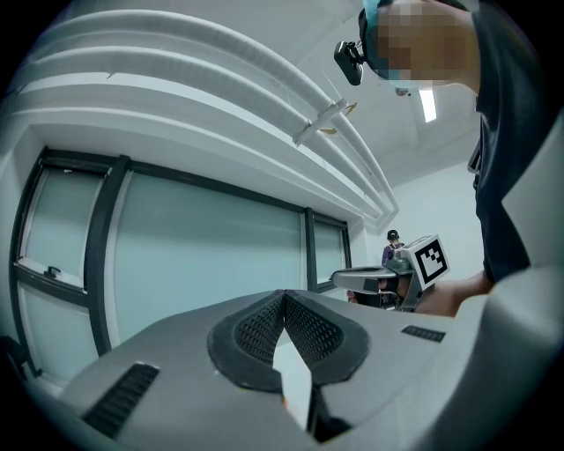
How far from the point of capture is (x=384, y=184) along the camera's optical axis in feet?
4.684

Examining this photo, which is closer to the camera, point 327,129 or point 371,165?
point 327,129

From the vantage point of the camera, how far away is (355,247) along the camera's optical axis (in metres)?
1.980

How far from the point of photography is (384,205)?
207.7cm

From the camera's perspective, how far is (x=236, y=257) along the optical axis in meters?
1.028

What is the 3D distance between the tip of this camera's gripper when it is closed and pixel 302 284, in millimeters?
1425

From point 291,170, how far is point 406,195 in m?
2.681

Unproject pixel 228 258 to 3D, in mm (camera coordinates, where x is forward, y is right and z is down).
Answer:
(986, -432, 266)

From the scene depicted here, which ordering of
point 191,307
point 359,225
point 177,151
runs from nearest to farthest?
point 177,151, point 191,307, point 359,225

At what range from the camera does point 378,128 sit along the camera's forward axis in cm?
183.3

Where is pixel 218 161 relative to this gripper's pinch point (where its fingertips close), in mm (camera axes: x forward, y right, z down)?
(671, -441, -473)

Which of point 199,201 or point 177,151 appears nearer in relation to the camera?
point 177,151

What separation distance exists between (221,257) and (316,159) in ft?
3.932

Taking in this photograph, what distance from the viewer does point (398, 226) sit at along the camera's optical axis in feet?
7.312

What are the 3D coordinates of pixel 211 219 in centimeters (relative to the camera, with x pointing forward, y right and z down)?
(96.2, -56.5, -4.0)

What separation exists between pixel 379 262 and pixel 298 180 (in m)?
2.352

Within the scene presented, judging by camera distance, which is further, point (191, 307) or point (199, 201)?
point (199, 201)

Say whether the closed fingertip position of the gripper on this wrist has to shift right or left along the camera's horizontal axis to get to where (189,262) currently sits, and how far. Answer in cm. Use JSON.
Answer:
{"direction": "left", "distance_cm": 66.4}

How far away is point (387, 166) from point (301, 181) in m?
2.790

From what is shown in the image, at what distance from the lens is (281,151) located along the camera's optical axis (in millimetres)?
1022

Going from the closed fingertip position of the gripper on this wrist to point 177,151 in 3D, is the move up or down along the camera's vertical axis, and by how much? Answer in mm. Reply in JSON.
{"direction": "up", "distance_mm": 512}

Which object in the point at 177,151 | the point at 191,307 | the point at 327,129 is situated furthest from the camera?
the point at 327,129

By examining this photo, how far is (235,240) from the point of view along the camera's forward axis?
1.056 meters

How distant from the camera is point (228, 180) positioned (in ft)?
3.268

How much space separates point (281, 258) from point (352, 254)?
1.358 meters

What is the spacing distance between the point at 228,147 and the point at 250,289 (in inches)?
43.20

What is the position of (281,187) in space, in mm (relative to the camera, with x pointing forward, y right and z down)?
(1128, -17, -328)
